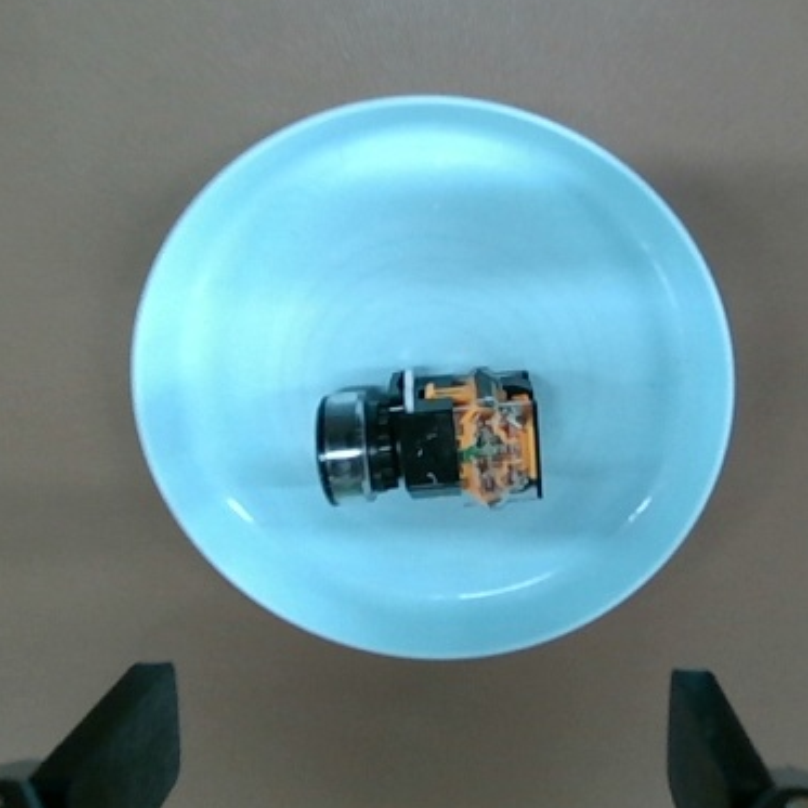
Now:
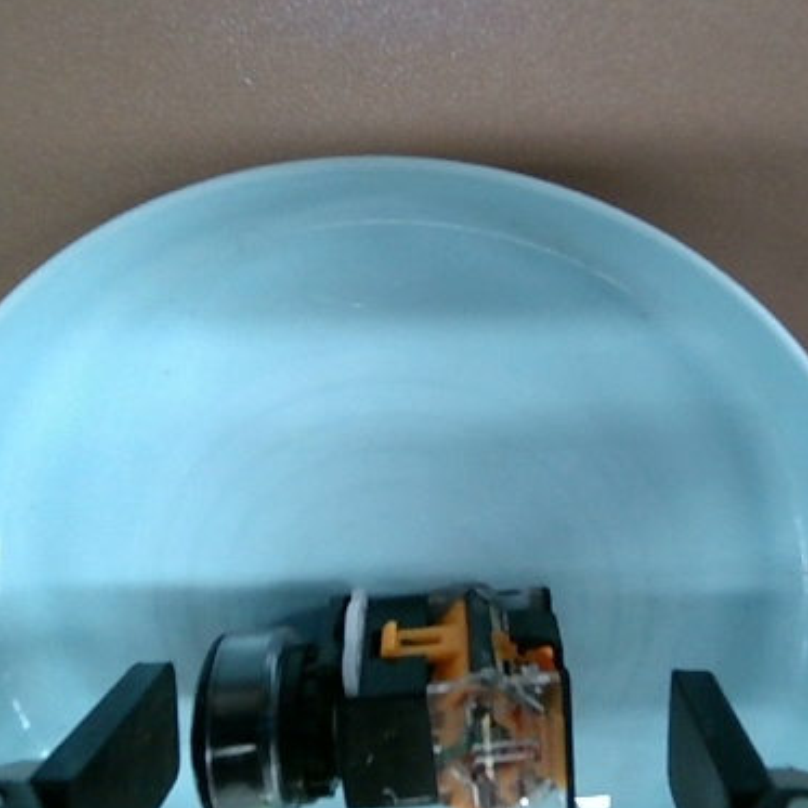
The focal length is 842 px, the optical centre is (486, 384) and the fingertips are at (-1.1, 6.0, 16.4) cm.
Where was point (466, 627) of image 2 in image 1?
[476, 385]
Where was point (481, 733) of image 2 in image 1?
[485, 439]
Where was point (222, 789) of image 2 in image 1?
[335, 479]
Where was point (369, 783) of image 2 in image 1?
[419, 468]
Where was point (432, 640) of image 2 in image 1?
[455, 391]
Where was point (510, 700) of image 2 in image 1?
[502, 418]
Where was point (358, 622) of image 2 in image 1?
[410, 380]
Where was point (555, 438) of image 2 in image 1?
[530, 274]
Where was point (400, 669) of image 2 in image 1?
[437, 402]
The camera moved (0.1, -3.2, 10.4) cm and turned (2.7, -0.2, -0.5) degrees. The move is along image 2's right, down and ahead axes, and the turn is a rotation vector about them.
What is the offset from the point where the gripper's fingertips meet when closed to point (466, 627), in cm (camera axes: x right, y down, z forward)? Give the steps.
Match in image 1: (476, 385)
Lens distortion: small
Corrected for the turn = (476, 385) rotated by (-2.7, 0.2, 0.5) degrees = (479, 425)
Parallax in y = 425 - 627 = -202 px
Pixels from centre = 425 - 384 = 41 px
Depth = (focal length * move down - pixels from centre * move ahead) / parallax = (842 * (-3.2) - 41 * 10.4) / (-202) = (-2694.4 - 426.4) / (-202) = -3120.8 / (-202) = 15.4 cm
Right of the camera = (x - centre x) * depth / focal length = (466 - 486) * 15.4 / 842 = -0.4 cm
Down from the camera = (y - centre y) * depth / focal length = (627 - 384) * 15.4 / 842 = 4.4 cm
From the fingertips = (right, down, depth) - fingertips = (-0.4, 4.4, 15.4) - (-1.1, 6.0, 16.4) = (0.7, -1.6, -1.0) cm
Between the fingers? maybe
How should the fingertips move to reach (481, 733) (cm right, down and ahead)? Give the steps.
Match in image 1: (485, 439)
Lens distortion: small
Corrected for the turn = (485, 439) rotated by (-2.7, 0.2, 0.5) degrees = (487, 479)
Parallax in y = 479 - 733 = -254 px
Pixels from centre = 479 - 384 = 95 px
Depth = (focal length * move down - pixels from centre * move ahead) / parallax = (842 * (-3.2) - 95 * 10.4) / (-254) = (-2694.4 - 988) / (-254) = -3682.4 / (-254) = 14.5 cm
Right of the camera = (x - centre x) * depth / focal length = (481 - 486) * 14.5 / 842 = -0.1 cm
Down from the camera = (y - centre y) * depth / focal length = (733 - 384) * 14.5 / 842 = 6.0 cm
From the fingertips = (right, down, depth) - fingertips = (-0.1, 6.0, 14.5) - (-1.1, 6.0, 16.4) = (1.0, 0.0, -1.9) cm
Between the fingers? yes
